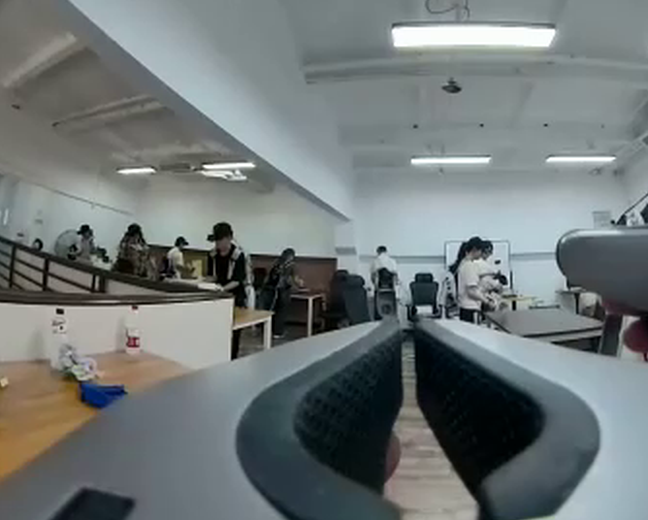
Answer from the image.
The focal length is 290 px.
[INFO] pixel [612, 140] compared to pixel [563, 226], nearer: pixel [612, 140]
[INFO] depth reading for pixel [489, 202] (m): 4.63
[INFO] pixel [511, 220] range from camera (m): 4.49
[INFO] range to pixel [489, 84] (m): 2.72
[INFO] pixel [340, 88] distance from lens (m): 3.28
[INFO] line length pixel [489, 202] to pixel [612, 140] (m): 2.48
